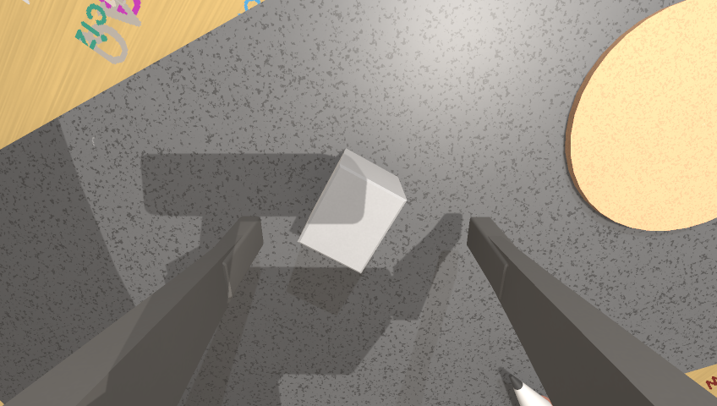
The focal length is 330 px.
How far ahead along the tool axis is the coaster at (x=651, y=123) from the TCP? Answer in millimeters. 19 millimeters
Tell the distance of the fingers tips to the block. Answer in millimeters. 22 millimeters
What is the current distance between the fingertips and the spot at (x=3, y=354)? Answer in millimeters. 230 millimeters
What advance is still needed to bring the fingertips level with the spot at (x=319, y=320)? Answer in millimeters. 18 millimeters
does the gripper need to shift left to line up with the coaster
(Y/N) N
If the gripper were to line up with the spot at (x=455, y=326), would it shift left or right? right
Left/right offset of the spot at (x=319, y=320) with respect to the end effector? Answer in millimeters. left 24 millimeters
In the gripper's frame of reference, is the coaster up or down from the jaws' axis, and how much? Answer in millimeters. up 42 millimeters
